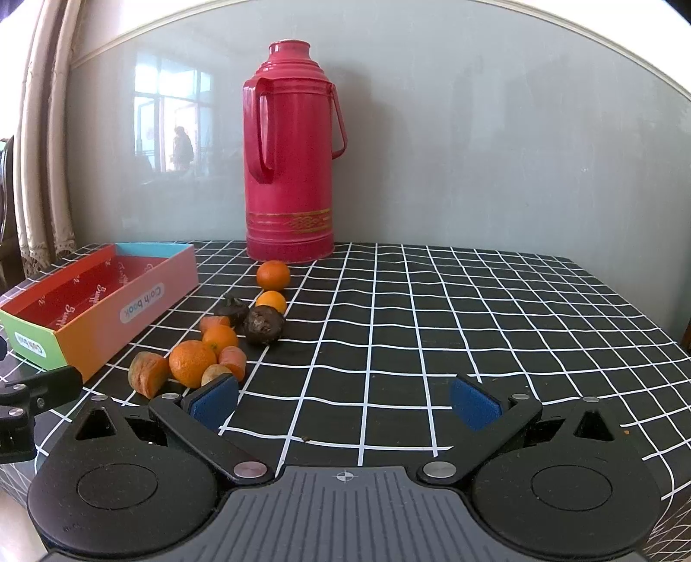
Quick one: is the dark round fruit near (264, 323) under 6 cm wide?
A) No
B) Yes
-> B) Yes
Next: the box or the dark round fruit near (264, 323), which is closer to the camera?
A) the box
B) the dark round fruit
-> B) the dark round fruit
